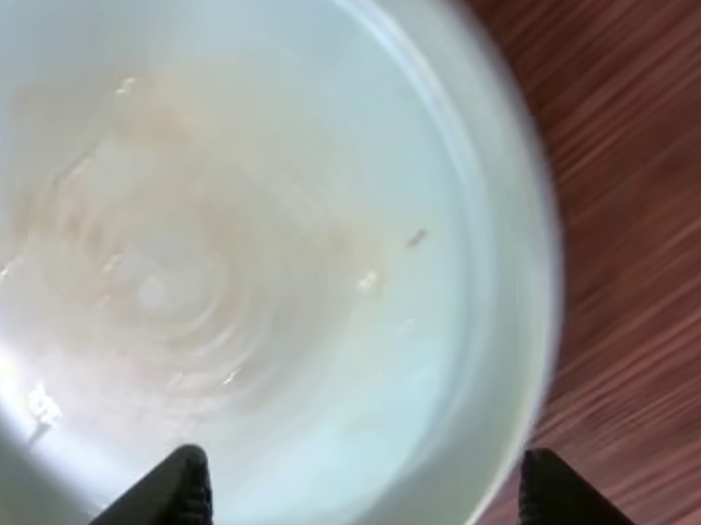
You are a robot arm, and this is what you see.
The spot at <665, 144> and the spot at <163, 129> differ in depth, and the closer of them is the spot at <665, 144>.
The distance from the camera to the spot at <269, 373> is 0.178 m.
The spot at <264, 476> sits 0.184 m from the camera.
Between the spot at <76, 517> and the spot at <93, 35>, the object deeper in the scene is the spot at <76, 517>.
